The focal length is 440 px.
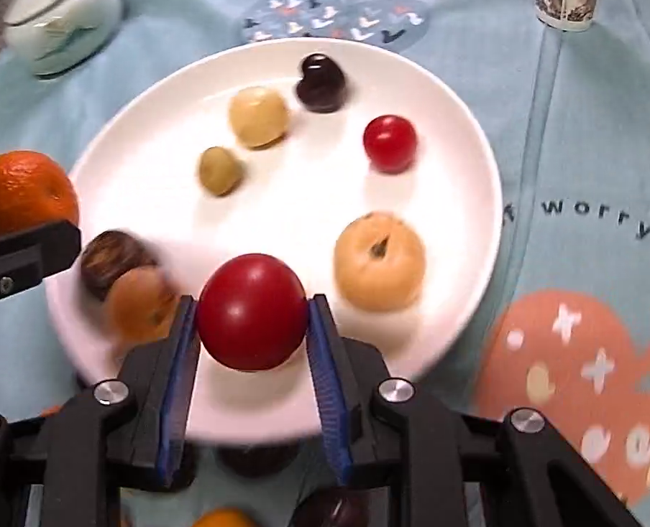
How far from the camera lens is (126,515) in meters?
0.19

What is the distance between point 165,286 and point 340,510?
0.13m

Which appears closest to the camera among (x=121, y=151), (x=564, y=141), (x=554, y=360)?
(x=554, y=360)

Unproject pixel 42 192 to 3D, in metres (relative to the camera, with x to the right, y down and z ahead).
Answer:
(-0.097, -0.022, 0.129)

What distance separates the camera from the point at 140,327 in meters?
0.19

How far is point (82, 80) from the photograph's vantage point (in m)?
0.35

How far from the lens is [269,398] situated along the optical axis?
197 millimetres

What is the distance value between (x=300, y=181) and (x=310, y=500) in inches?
6.83

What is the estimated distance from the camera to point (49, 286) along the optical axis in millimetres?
212

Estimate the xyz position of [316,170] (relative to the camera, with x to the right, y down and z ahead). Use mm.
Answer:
(-5, -55, 258)

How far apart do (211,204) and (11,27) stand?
327 mm

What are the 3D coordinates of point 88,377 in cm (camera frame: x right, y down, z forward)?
(-11.1, 5.9, 18.6)

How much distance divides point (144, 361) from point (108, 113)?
302mm

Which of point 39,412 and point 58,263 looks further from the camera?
point 39,412

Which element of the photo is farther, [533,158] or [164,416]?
[533,158]

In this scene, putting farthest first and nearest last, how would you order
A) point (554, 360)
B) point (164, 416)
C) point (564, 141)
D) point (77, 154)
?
point (77, 154), point (564, 141), point (554, 360), point (164, 416)

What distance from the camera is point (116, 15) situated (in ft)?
1.22

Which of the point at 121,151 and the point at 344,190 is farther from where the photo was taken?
the point at 121,151

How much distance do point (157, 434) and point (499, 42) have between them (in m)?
0.34

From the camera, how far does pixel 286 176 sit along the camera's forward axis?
26.0cm

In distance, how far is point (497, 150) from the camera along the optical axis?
0.821 feet

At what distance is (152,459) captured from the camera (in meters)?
0.07

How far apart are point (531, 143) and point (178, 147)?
0.764 feet
